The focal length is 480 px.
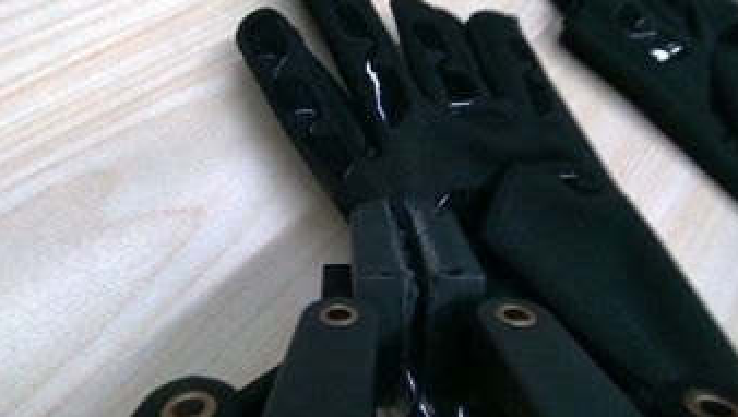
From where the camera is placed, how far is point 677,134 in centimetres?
17.6

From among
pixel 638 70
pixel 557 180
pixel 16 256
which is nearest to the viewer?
pixel 16 256

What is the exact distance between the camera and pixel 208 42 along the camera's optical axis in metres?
0.137

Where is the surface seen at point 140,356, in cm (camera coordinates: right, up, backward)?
(-4.9, -3.2, -10.1)

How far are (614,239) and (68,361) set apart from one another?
0.125 m

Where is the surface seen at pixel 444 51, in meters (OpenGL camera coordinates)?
(0.023, 0.048, -0.145)

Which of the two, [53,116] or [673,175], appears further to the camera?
[673,175]

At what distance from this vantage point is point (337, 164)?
0.347 feet

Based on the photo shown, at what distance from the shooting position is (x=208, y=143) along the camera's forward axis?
12.5cm

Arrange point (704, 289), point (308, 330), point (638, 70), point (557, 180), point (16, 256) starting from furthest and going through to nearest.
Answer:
1. point (638, 70)
2. point (704, 289)
3. point (557, 180)
4. point (16, 256)
5. point (308, 330)

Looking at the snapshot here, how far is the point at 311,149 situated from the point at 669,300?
87 mm

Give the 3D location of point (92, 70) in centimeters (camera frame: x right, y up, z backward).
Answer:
(-7.3, 3.7, -12.3)

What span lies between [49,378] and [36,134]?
5.8cm

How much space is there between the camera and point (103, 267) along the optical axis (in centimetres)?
10.5

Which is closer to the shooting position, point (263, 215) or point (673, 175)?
point (263, 215)

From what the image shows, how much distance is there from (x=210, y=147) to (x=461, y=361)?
0.084 metres

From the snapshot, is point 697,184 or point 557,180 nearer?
point 557,180

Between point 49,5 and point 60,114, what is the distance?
1.42 inches

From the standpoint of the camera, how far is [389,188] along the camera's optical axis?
10.6 centimetres

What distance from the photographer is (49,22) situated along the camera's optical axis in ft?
0.411

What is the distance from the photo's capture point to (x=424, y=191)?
0.111 metres

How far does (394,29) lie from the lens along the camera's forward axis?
0.535 ft
